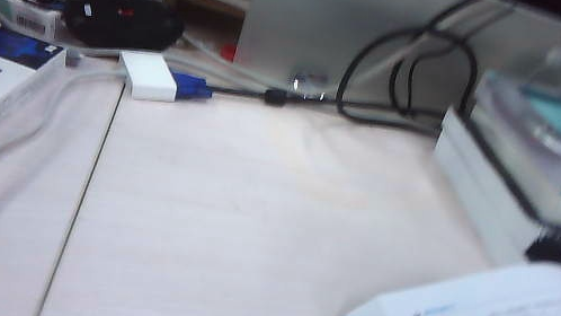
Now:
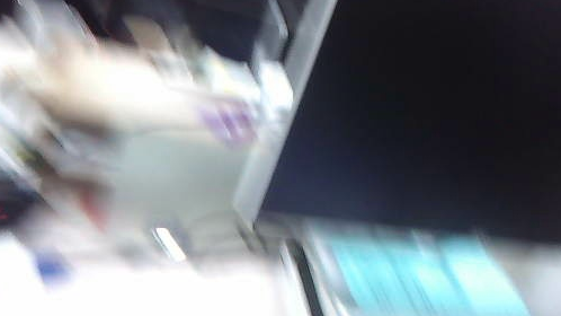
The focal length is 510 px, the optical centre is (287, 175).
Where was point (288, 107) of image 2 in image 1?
out of view
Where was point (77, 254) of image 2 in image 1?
[215, 84]
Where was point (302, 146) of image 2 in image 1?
out of view
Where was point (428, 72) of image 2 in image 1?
out of view
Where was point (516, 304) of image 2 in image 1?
out of view
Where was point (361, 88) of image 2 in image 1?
out of view
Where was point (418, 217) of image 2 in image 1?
out of view
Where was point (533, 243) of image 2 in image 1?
out of view
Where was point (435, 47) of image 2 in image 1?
out of view
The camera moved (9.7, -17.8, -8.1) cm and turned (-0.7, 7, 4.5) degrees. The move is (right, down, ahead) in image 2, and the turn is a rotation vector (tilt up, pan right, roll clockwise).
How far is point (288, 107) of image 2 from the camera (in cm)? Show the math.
In image 1: out of view, so can't triangulate
Depth ~ 38.2 cm
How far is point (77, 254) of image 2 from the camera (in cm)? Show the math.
In image 1: (215, 84)
Lens distortion: small
Corrected for the turn = (215, 84) rotated by (0.7, -7, -4.5) degrees = (142, 84)
Shift in y = 84 - 254 = -170 px
Pixels from centre = 84 - 175 = -91 px
Depth = (focal length * move down - pixels from centre * move ahead) / shift = (510 * (-17.8) - (-91) * (-8.1)) / (-170) = (-9078 - 737.1) / (-170) = -9815.1 / (-170) = 57.7 cm
